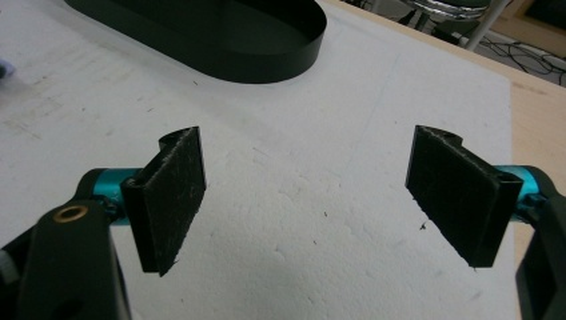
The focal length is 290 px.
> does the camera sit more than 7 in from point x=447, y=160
nope
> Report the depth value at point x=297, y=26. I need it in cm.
~32.4 cm
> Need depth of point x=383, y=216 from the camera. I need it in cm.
~19.0 cm
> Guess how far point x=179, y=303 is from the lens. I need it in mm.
~141 mm
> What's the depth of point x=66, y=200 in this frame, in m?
~0.164 m
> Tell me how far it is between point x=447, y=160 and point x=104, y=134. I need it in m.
~0.204 m
